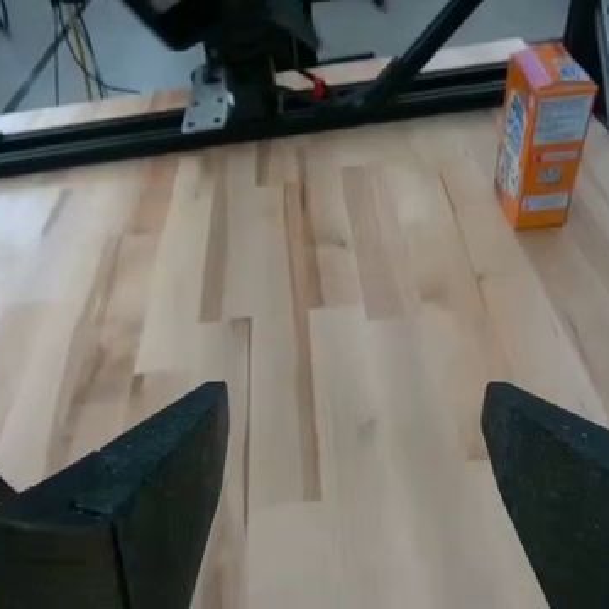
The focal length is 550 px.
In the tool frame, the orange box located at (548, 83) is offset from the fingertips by 15.7 cm to the right, 7.4 cm up and 31.6 cm forward.
